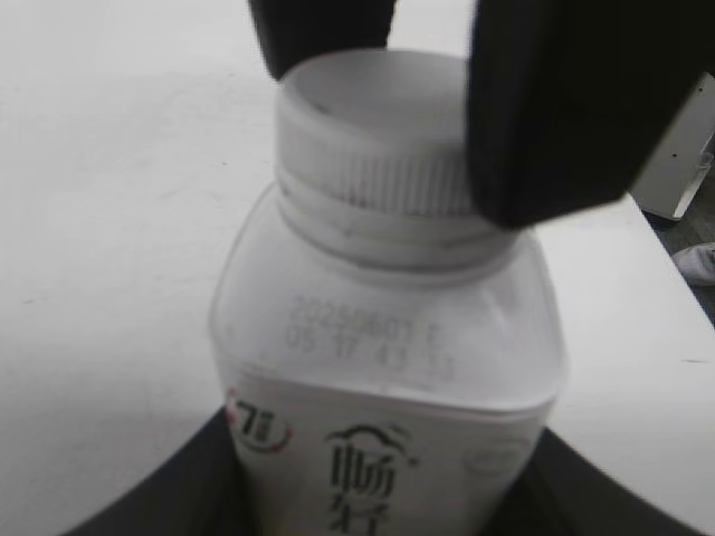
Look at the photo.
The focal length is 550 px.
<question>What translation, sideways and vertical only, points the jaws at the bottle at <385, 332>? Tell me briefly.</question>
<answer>Move 0.1cm to the right and 3.9cm up.</answer>
